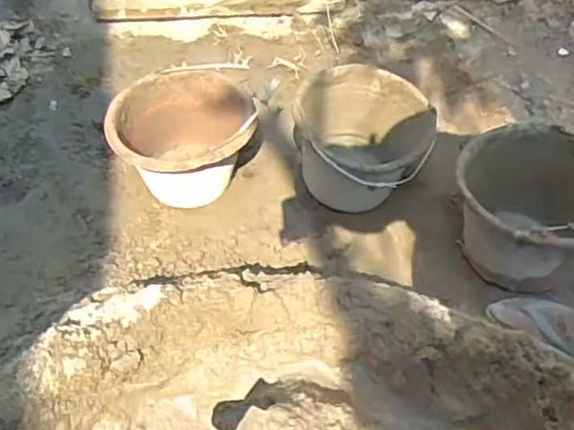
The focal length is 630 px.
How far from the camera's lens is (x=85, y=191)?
1.48 meters

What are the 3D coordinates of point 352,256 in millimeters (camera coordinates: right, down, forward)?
(132, 84, 1276)

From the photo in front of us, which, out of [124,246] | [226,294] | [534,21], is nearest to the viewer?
[226,294]

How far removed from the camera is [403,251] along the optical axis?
1304 mm

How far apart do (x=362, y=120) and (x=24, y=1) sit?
1.46 metres

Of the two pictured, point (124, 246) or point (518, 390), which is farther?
point (124, 246)

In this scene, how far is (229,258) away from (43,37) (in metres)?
1.13

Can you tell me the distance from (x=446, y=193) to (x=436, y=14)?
77.0 centimetres

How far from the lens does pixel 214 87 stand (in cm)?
141.9

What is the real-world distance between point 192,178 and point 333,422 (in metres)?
0.76

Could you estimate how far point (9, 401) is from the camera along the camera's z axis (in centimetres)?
79.7

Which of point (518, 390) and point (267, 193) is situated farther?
point (267, 193)

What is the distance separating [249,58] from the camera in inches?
69.91

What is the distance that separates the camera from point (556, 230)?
1015 millimetres

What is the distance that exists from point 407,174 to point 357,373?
0.42m

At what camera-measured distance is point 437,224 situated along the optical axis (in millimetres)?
1386

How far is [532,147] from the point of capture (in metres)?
1.20

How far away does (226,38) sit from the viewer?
1896 mm

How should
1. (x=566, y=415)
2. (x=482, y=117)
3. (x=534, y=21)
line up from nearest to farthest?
(x=566, y=415)
(x=482, y=117)
(x=534, y=21)

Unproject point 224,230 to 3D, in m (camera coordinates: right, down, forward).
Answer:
(-0.133, 0.034, 1.342)

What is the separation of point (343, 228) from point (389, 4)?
100.9cm

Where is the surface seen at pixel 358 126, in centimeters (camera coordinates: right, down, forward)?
(15.7, -19.6, 139.6)

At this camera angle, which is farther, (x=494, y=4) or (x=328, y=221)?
(x=494, y=4)
